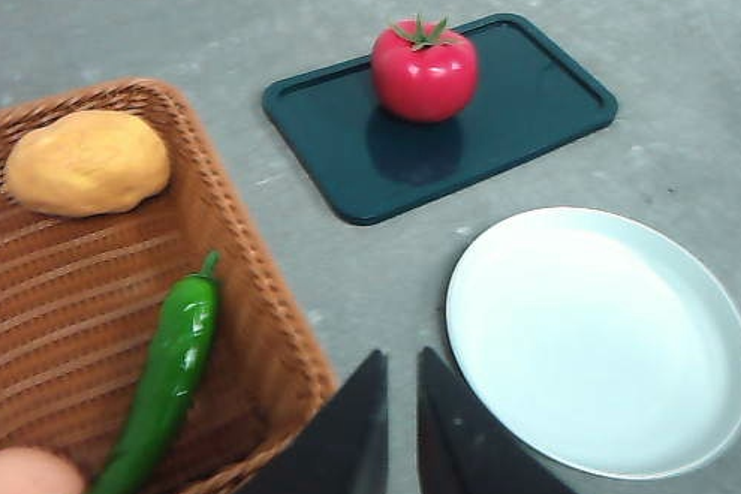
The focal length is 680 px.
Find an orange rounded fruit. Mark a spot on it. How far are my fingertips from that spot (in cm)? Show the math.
Where the fingertips would meet: at (408, 369), depth: about 12.3 cm
Orange rounded fruit: at (86, 162), depth: about 40.7 cm
Ahead = object depth - fingertip depth = 40.7 - 12.3 = 28.4 cm
Right of the fingertips: about -19.0 cm
Down from the fingertips: about -5.6 cm
Distance = sqrt(ahead^2 + right^2 + down^2) = sqrt(28.4^2 + (-19.0)^2 + (-5.6)^2) = 34.6 cm
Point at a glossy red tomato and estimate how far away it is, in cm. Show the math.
Position in the image: (422, 72)
Opposite edges: (371, 69), (478, 69)
Apparent span = 478 - 371 = 107 px
Real span: about 8.1 cm
Depth = focal length * real span / apparent span = 680 * 8.1 / 107 = 51.5 cm
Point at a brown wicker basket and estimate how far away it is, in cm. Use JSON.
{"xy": [258, 282], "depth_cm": 36.8}
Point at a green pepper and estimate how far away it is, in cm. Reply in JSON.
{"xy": [160, 394], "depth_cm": 35.0}
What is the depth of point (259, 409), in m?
0.372
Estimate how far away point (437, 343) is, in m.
0.423
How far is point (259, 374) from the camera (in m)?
0.373
